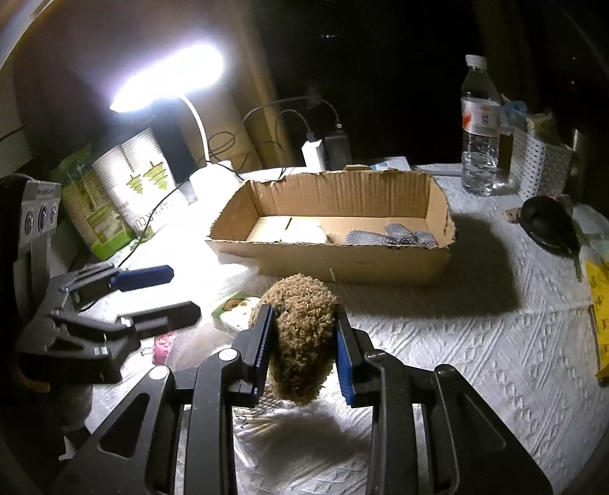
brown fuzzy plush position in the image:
300,339
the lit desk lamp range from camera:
8 inches.
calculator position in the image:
Not in frame.
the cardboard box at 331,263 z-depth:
9 inches.
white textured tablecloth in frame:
1.
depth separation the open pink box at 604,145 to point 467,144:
Not in this picture.
